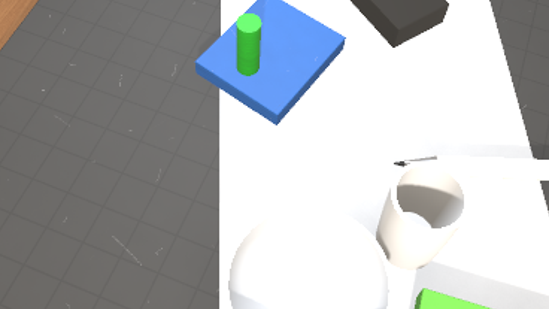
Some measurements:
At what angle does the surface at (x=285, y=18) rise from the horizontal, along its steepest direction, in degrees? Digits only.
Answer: 0
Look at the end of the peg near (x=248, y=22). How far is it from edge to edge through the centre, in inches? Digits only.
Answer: 0.7
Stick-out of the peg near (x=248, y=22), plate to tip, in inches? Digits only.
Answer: 2.1
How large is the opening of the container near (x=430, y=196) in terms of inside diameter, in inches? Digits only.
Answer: 1.6
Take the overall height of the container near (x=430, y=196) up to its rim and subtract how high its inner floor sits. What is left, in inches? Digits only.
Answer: 2.5
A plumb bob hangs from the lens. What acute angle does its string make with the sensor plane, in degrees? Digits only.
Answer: 62
